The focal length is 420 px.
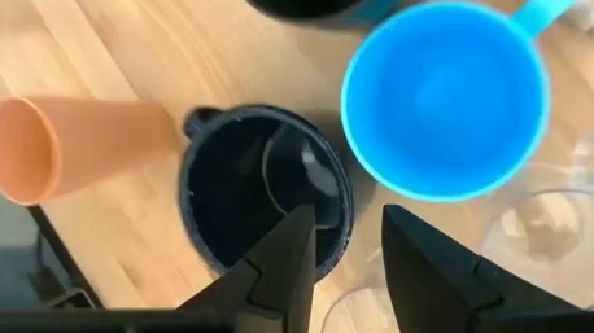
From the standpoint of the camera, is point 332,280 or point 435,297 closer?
point 435,297

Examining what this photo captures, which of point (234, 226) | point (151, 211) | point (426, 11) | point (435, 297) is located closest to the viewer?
point (435, 297)

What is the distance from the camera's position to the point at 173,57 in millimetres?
385

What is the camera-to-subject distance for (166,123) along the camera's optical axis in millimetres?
391

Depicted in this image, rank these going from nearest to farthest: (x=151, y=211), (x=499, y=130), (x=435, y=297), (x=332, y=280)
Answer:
(x=435, y=297) → (x=499, y=130) → (x=332, y=280) → (x=151, y=211)

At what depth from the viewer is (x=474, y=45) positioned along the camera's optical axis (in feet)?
0.729

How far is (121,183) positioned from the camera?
1.429 ft

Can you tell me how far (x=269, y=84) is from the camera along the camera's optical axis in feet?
1.005

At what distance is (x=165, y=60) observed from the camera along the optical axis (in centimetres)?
38.9

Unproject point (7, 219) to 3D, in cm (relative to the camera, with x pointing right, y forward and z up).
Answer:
(-34.3, 51.0, -6.3)

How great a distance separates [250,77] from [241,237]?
11.9 centimetres

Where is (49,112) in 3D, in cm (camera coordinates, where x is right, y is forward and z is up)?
(-16.6, 28.5, 3.7)

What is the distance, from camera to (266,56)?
304mm

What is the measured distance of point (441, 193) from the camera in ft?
0.608

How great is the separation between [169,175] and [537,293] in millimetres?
382

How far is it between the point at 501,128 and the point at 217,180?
0.550 ft

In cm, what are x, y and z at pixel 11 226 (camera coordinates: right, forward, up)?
(-33.6, 50.6, -7.0)

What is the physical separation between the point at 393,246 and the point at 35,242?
20.08 inches

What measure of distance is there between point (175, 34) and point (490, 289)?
31.9cm

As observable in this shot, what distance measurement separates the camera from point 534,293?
6.2 centimetres

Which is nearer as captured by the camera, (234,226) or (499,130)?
(499,130)

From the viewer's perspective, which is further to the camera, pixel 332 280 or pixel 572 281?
pixel 332 280

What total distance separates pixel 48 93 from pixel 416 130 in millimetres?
396
